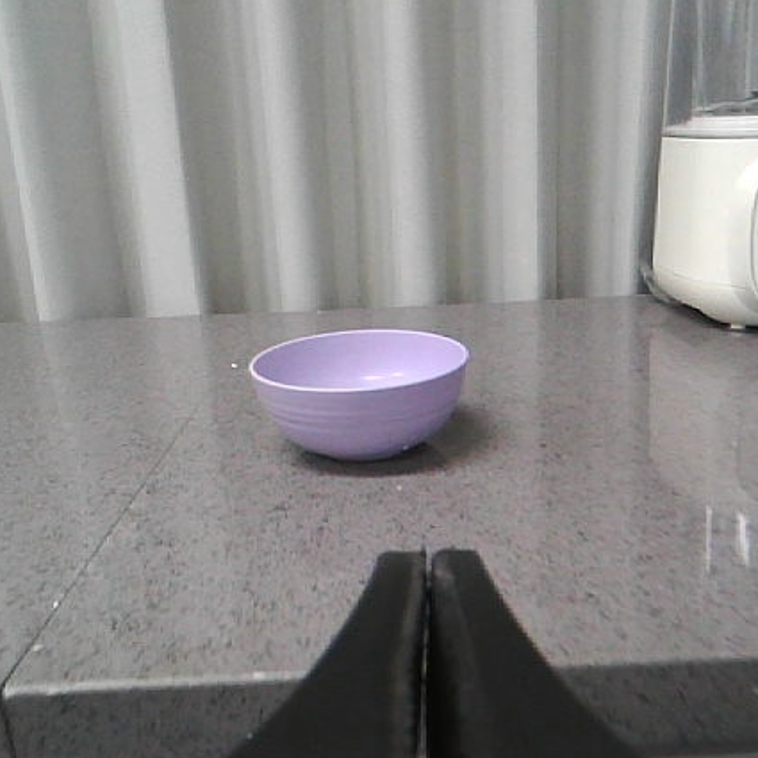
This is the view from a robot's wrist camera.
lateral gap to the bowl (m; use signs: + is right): -0.040
